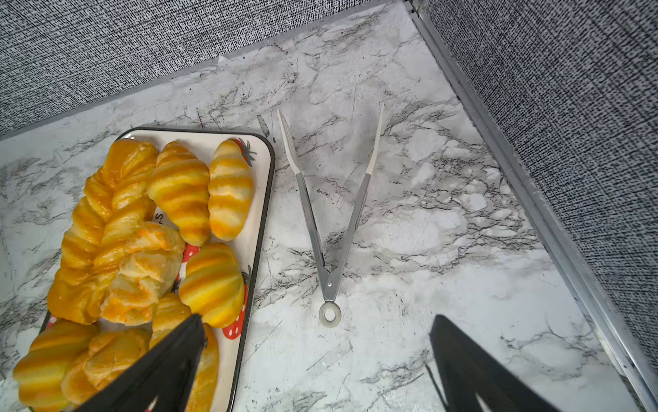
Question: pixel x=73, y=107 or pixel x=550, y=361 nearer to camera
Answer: pixel x=550, y=361

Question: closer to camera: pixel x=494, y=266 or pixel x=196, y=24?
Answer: pixel x=494, y=266

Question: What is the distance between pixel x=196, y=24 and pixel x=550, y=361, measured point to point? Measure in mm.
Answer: 644 mm

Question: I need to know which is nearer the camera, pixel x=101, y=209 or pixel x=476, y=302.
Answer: pixel x=476, y=302

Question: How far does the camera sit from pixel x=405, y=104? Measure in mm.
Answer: 347 mm

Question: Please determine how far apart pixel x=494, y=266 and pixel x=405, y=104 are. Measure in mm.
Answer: 235 mm

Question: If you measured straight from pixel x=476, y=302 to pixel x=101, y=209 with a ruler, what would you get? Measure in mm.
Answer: 487 mm

